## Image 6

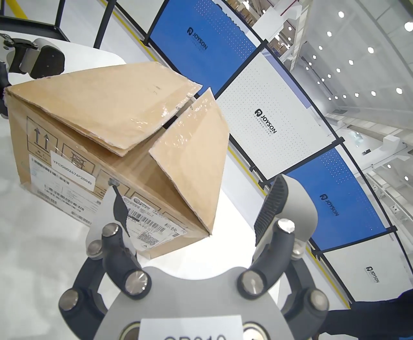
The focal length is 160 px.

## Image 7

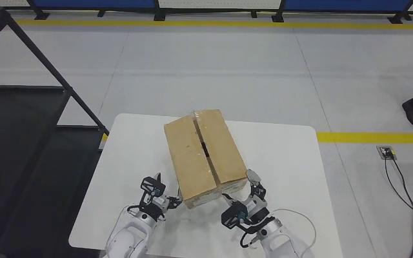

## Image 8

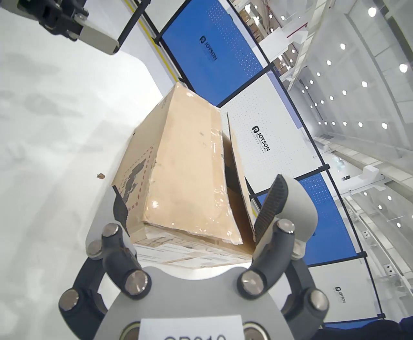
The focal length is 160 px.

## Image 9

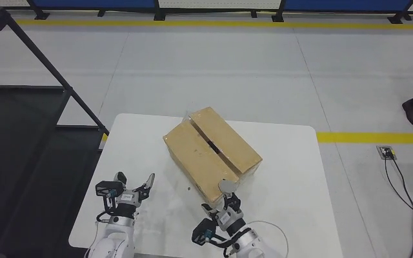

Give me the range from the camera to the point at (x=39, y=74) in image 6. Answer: around 20.4 cm
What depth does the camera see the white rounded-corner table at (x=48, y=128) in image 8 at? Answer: around 25.1 cm
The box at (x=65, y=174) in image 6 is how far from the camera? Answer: around 16.8 cm
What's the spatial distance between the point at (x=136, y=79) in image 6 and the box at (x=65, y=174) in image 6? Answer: around 16.5 cm
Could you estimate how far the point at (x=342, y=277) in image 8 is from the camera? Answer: around 240.6 cm
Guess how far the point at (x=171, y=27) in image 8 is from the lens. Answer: around 227.1 cm
